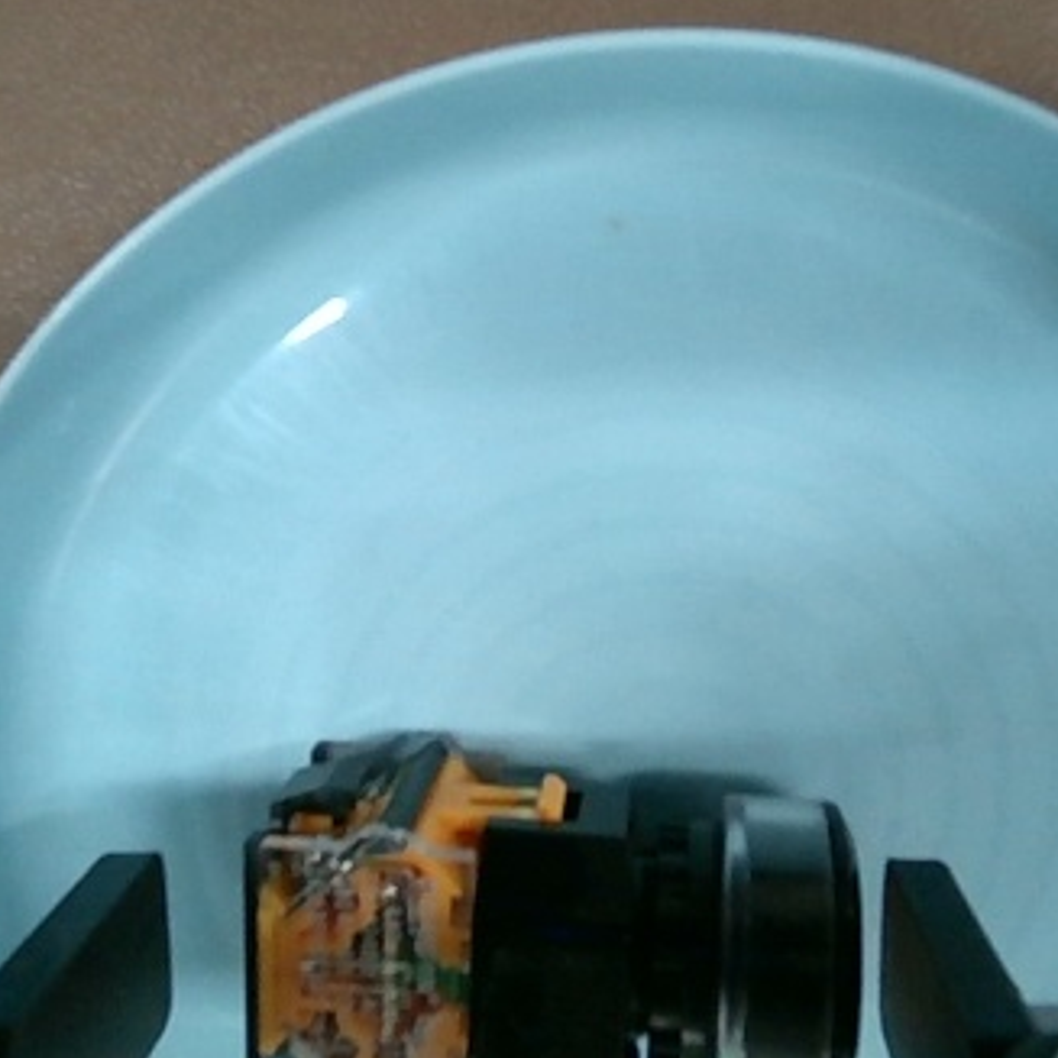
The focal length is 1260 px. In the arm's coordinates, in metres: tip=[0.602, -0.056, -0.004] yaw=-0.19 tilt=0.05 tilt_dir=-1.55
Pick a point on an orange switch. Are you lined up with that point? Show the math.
Orange switch: at (529, 962)
Where the gripper would land: (523, 931)
Error right in the picture: about 0.003 m
Error up in the picture: about 0.012 m (as if seen from straight overhead; perspective puts the point's pixel below the landing spot)
Picture right, in the arm's axes = (cos(yaw), sin(yaw)) = (cos(-0.19), sin(-0.19)) = (0.982, -0.189)
Picture up, in the arm's axes = (-sin(yaw), cos(yaw)) = (0.189, 0.982)
Move = error right * picture right + error up * picture up = 0.003 * (0.982, -0.189) + 0.012 * (0.189, 0.982) = (0.005, 0.011) m
Target = tip + move = (0.602, -0.056) + (0.005, 0.011) = (0.607, -0.045) m
Distance to move = sqrt(0.005^2 + 0.011^2) = 0.012 m
Lined up (within 0.02 m)? 0.012 < 0.02, so yes
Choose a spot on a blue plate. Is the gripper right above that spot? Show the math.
Blue plate: at (690, 315)
Where the gripper would land: (523, 931)
Error right in the picture: about 0.022 m
Error up in the picture: about 0.080 m
Picture right, in the arm's axes = (cos(yaw), sin(yaw)) = (cos(-0.19), sin(-0.19)) = (0.982, -0.189)
Picture up, in the arm's axes = (-sin(yaw), cos(yaw)) = (0.189, 0.982)
Move = error right * picture right + error up * picture up = 0.022 * (0.982, -0.189) + 0.080 * (0.189, 0.982) = (0.037, 0.074) m
Target = tip + move = (0.602, -0.056) + (0.037, 0.074) = (0.639, 0.018) m
Distance to move = sqrt(0.037^2 + 0.074^2) = 0.083 m
Lined up (within 0.02 m)? 0.083 >= 0.02, so no
